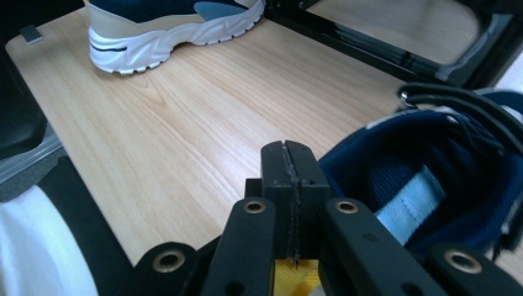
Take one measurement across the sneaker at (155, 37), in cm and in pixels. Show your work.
Physical size ≈ 15.6 cm
Edge pixels: (90, 37), (232, 37)
Size in the image = 232 - 90 = 142 px
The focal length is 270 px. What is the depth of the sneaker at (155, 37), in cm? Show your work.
Distance from the camera = focal length × physical size / size in the image = 270 × 15.6 / 142 = 29.7 cm
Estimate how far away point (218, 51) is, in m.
0.323
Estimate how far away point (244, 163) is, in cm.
22.7
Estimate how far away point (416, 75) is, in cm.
25.7
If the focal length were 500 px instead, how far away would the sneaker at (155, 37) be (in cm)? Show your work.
Distance from the camera = focal length × physical size / size in the image = 500 × 15.6 / 142 = 54.9 cm
